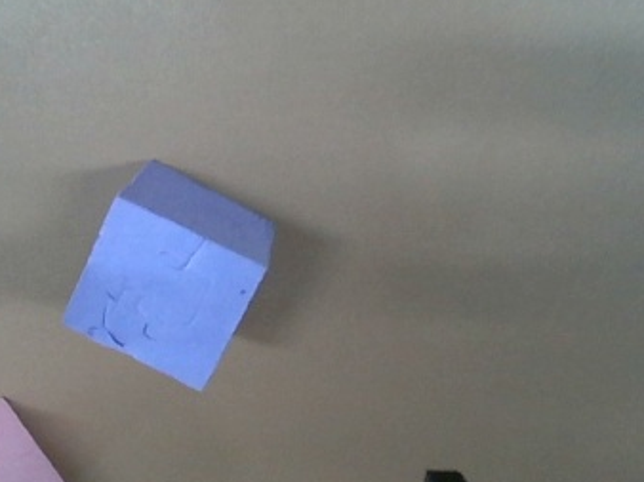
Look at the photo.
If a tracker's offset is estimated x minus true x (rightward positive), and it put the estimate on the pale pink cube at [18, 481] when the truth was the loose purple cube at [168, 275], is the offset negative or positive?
Negative.

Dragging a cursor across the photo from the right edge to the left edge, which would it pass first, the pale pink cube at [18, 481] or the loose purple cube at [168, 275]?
The loose purple cube.

